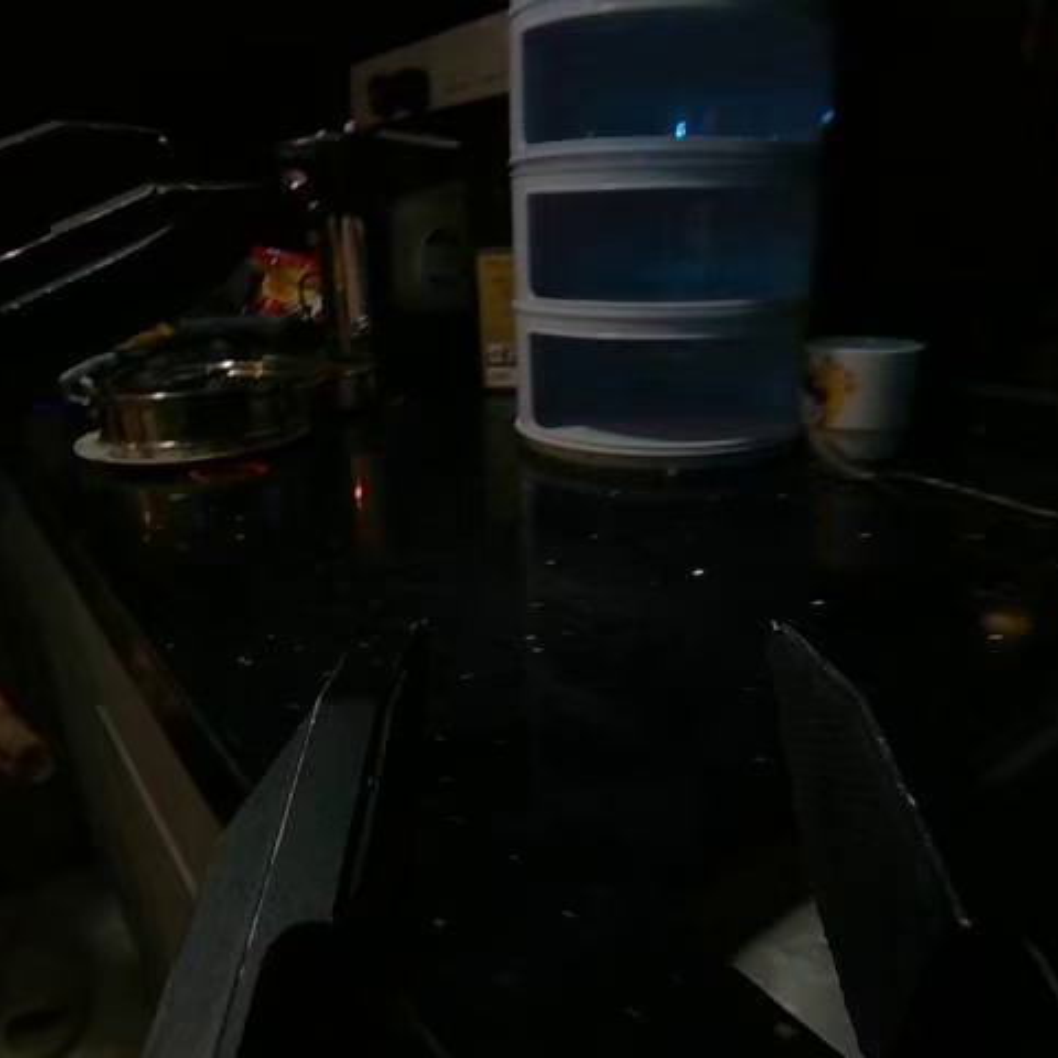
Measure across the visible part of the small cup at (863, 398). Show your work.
Real size ≈ 6.9 cm
Edges: (812, 398), (911, 398)
Apparent size = 911 - 812 = 99 px
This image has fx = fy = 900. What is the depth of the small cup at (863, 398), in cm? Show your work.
Distance = focal length * real size / apparent size = 900 * 6.9 / 99 = 62.7 cm
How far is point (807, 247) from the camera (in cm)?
67.2
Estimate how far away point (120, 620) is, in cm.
43.6
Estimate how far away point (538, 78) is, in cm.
65.5
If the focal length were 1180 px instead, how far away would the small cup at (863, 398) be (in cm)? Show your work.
Distance = focal length * real size / apparent size = 1180 * 6.9 / 99 = 82.2 cm
